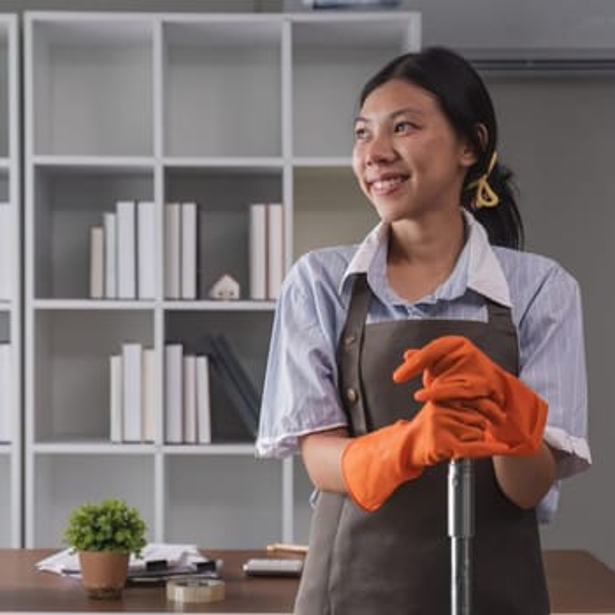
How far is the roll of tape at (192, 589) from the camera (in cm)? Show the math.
Opposite edges: (166, 590), (225, 590)
Real span ≈ 9.4 cm
Span in pixels = 225 − 166 = 59 px
Focal length ≈ 1380 px
Distance = focal length × real span / span in pixels = 1380 × 9.4 / 59 = 219.9 cm
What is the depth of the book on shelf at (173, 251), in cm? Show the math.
Opposite edges: (172, 203), (172, 299)
Real span ≈ 26.6 cm
Span in pixels = 299 − 203 = 96 px
Distance = focal length × real span / span in pixels = 1380 × 26.6 / 96 = 382.4 cm
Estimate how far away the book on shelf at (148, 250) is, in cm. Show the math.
Opposite edges: (146, 201), (147, 299)
Real span ≈ 27.0 cm
Span in pixels = √((147 − 146)² + (299 − 201)²) = 98 px
Distance = focal length × real span / span in pixels = 1380 × 27.0 / 98 = 380.2 cm
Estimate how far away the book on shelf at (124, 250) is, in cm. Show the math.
Opposite edges: (126, 200), (126, 299)
Real span ≈ 27.2 cm
Span in pixels = 299 − 200 = 99 px
Distance = focal length × real span / span in pixels = 1380 × 27.2 / 99 = 379.2 cm
